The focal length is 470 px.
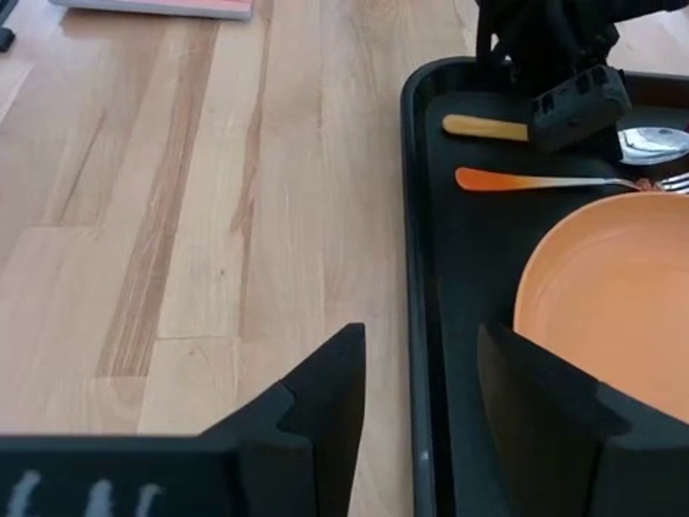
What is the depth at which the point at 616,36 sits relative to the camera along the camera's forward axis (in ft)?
0.88

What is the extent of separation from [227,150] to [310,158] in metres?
0.06

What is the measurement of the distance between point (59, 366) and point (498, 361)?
0.795 feet

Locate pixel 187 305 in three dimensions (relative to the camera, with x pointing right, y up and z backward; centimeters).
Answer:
(-8.9, -2.7, -27.1)

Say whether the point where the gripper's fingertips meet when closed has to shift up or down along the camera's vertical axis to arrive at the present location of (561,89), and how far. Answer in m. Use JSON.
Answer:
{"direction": "up", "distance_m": 0.117}

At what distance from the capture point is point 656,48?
44.9 centimetres

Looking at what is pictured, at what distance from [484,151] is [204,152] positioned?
20.7 centimetres

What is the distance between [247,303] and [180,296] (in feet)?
0.13

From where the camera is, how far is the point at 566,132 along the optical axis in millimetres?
263

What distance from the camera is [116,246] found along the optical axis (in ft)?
0.96

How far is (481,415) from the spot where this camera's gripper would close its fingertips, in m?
0.15

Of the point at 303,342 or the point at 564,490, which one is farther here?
the point at 303,342

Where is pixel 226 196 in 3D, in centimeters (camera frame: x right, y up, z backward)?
(-7.9, 4.2, -31.9)

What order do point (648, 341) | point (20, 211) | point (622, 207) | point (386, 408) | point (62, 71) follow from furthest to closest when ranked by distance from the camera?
point (62, 71) > point (20, 211) > point (622, 207) > point (648, 341) > point (386, 408)

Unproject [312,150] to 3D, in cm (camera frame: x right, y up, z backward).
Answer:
(-2.3, 8.0, -34.7)

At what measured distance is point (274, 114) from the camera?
0.37 metres

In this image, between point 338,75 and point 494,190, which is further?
point 338,75

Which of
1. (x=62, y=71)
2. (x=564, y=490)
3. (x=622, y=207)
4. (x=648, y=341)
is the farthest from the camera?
(x=62, y=71)

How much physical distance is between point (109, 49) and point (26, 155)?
132 millimetres

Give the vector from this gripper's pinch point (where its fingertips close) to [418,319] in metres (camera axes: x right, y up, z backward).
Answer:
(0.024, -0.015, -0.155)

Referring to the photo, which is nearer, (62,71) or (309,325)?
(309,325)

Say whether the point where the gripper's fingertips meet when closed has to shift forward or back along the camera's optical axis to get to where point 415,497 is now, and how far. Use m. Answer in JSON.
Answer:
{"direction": "forward", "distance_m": 0.106}

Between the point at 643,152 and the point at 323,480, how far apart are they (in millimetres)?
378

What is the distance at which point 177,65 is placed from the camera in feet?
1.31

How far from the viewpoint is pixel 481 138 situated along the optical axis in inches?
14.14

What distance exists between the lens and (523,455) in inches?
3.08

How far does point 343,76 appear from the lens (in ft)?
1.31
